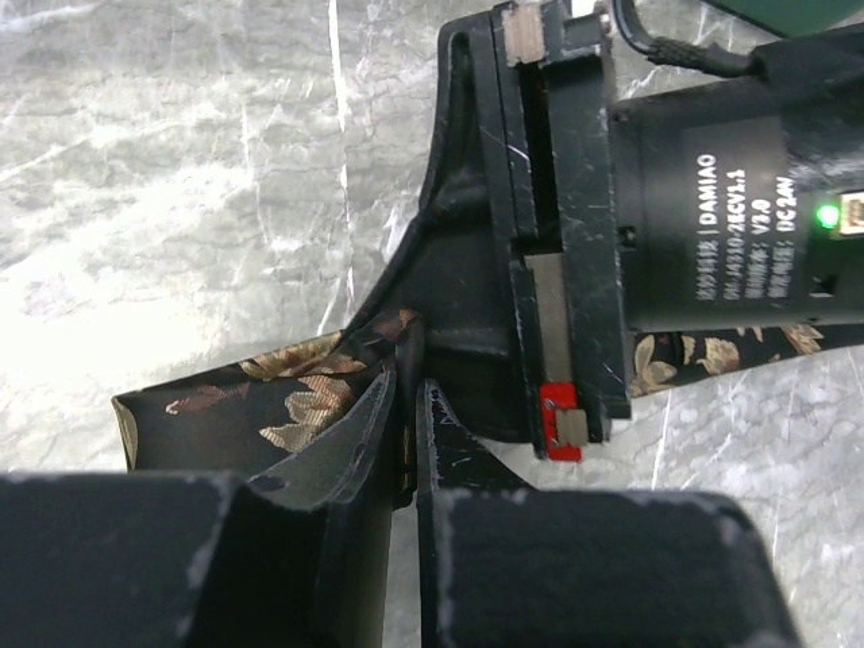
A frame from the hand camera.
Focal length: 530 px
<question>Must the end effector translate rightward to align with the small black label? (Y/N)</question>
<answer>Y</answer>
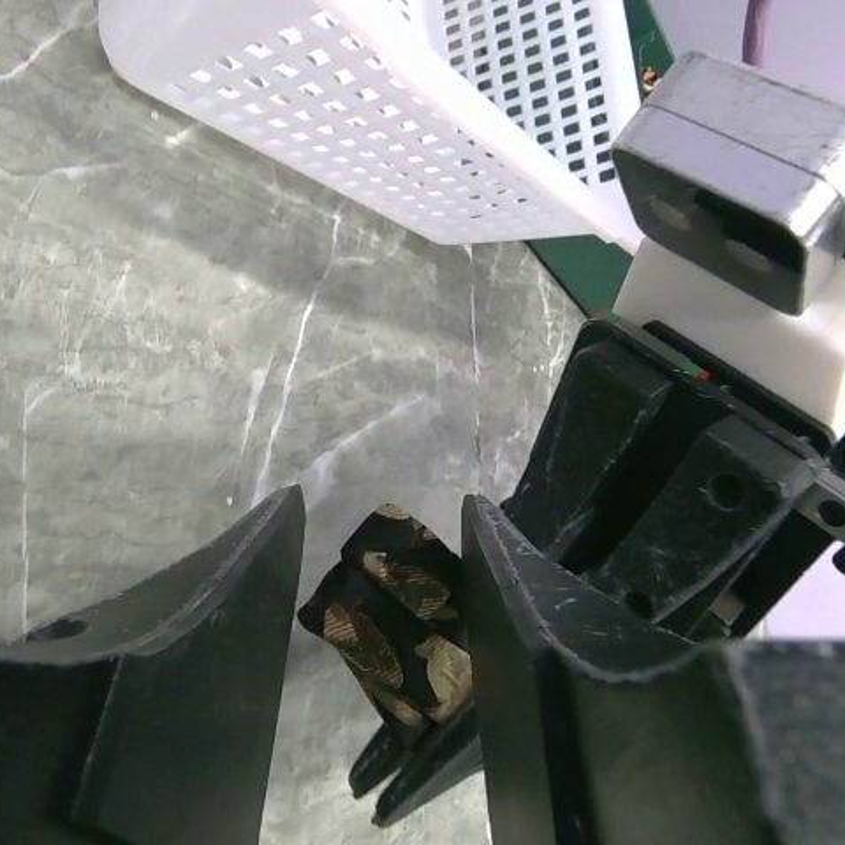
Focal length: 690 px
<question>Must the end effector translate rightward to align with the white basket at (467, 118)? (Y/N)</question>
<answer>Y</answer>
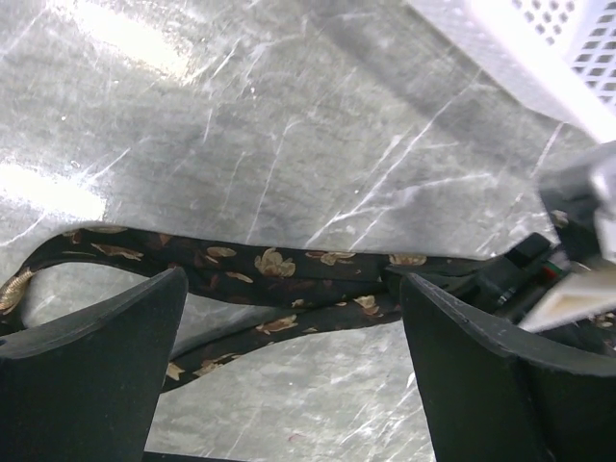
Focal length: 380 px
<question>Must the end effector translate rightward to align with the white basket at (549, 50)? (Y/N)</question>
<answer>Y</answer>
